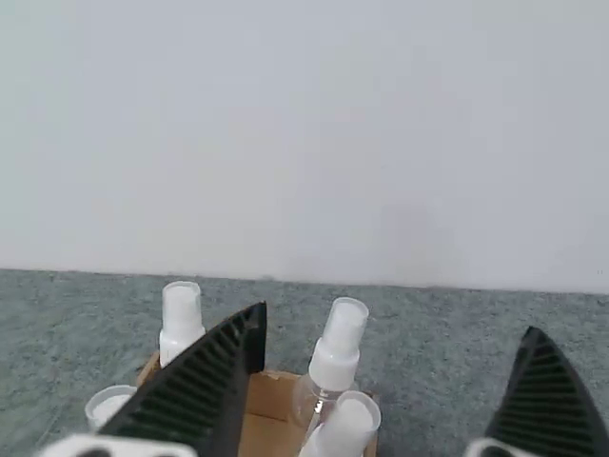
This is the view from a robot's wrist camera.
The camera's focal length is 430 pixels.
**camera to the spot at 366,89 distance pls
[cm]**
The spot at 366,89 is at a depth of 34.0 centimetres.

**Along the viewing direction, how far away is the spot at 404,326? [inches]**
Seen from the camera, the spot at 404,326 lies at a depth of 15.8 inches.

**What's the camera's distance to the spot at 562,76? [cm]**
Relative to the camera, the spot at 562,76 sits at a depth of 33.2 centimetres.

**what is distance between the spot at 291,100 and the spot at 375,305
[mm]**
The distance of the spot at 291,100 from the spot at 375,305 is about 209 millimetres.

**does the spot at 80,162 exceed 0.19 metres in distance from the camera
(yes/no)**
yes

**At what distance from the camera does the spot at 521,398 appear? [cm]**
The camera is separated from the spot at 521,398 by 8.9 centimetres.

